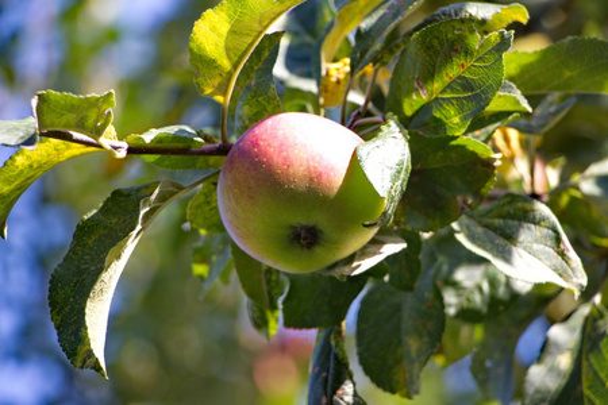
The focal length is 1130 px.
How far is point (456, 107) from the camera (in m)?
0.490
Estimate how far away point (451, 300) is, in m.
0.633
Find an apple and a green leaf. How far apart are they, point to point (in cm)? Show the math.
Apple: pixel (297, 193), depth ≈ 45.3 cm
Green leaf: pixel (100, 269), depth ≈ 46.2 cm
Difference across the image ≈ 8.6 cm
Depth difference = 46.2 - 45.3 = 0.9 cm
Straight-line distance = √(difference across the image² + depth difference²) = √(8.6² + 0.9²) = 8.6 cm
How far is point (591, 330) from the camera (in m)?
0.589
